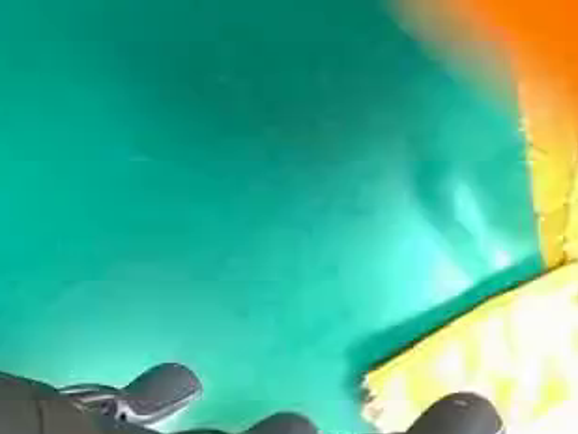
Is point [257, 186] nearer than 50 centimetres to the camera or not? Yes.
Give the depth of point [51, 103] relative to the camera. (in centimetres) A rough figure will do. About 24 centimetres.
Point [60, 4] — depth (centimetres)? A rough figure will do. 22 centimetres, roughly.
What's the 3D distance point [507, 289] to point [131, 92] (centimetres)? A rough figure will do. I'd say 22 centimetres.
farther from camera: point [309, 66] or point [532, 423]? That's point [532, 423].
Tell me which of point [131, 92] and point [507, 289] is more distant from the lens. The farther one is point [507, 289].
